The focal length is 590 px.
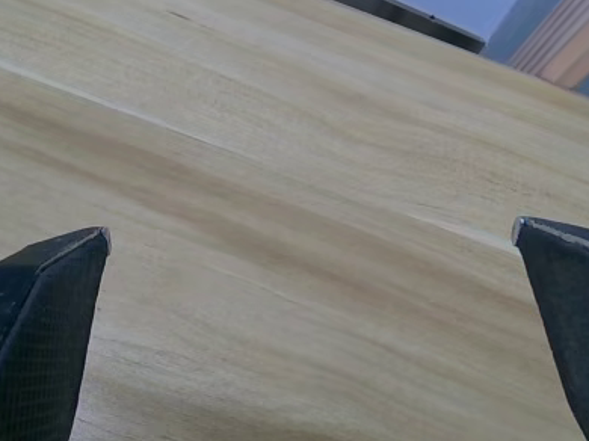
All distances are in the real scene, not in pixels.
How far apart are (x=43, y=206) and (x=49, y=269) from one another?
14.0cm

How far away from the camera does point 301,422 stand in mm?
189

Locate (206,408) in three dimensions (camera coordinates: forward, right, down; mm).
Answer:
(184, -27, 58)

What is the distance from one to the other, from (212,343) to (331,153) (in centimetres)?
10.0

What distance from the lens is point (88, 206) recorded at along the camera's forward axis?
210 mm

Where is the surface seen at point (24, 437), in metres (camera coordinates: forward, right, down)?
(0.069, -0.031, 0.025)

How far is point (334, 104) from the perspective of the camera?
268 millimetres

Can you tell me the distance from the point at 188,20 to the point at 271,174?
0.299 feet

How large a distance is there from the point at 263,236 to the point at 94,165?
7.0 cm

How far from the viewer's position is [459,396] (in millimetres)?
206

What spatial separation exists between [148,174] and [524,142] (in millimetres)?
181

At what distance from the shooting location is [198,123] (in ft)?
0.80

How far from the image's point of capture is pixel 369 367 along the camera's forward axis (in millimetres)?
204

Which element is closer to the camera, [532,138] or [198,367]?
[198,367]

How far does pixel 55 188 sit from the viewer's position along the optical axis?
21.0cm

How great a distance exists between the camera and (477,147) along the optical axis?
0.918 feet

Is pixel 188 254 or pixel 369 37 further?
pixel 369 37

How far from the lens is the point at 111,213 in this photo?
0.21 m

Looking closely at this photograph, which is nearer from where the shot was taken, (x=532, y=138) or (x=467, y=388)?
(x=467, y=388)

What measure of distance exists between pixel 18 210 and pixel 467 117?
20.5cm

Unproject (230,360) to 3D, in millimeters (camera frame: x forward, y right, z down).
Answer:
(194, -21, 45)
